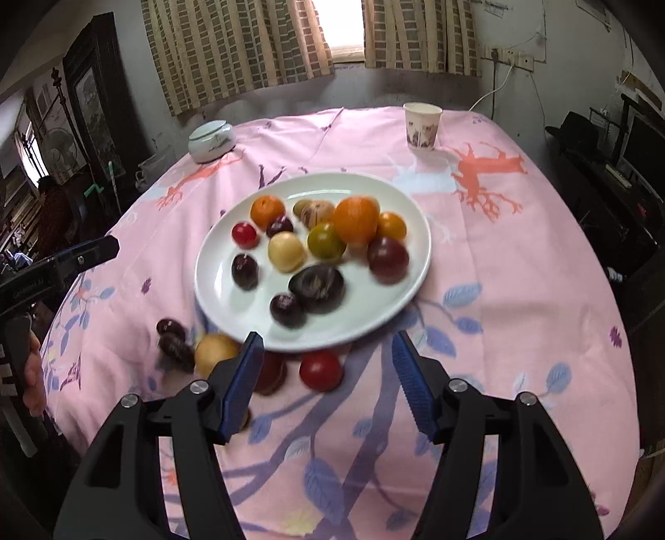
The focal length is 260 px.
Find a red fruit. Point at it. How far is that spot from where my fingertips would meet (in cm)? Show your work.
Where the fingertips would meet: pixel (331, 342), depth ≈ 12.9 cm
Red fruit: pixel (320, 370), depth ≈ 17.4 cm
Forward = object depth − fingertip depth = 17.4 − 12.9 = 4.5 cm
Right of the fingertips ≈ -0.7 cm
Down from the fingertips ≈ 3.4 cm
Distance = √(forward² + right² + down²) = √(4.5² + (-0.7)² + 3.4²) = 5.7 cm
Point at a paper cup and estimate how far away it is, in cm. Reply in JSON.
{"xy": [422, 125], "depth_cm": 37.1}
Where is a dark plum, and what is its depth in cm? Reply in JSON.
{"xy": [245, 270], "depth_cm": 24.5}
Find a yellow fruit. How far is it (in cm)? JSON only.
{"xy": [216, 353], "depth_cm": 19.0}
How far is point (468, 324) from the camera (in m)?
0.198
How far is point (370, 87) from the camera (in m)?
0.902
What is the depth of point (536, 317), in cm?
17.8
